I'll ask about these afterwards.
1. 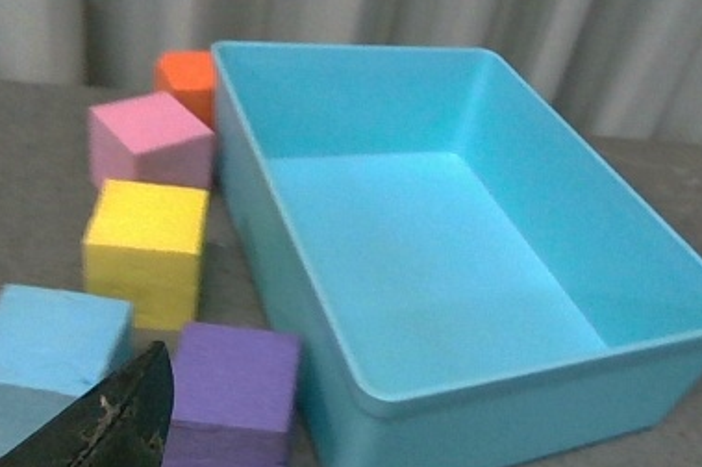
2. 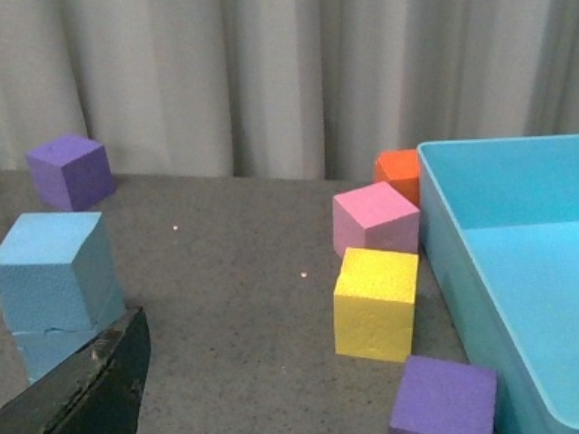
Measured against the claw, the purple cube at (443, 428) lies right.
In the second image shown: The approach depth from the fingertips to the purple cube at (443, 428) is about 151 millimetres.
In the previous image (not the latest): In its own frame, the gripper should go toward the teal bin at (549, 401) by 64 millimetres right and 198 millimetres down.
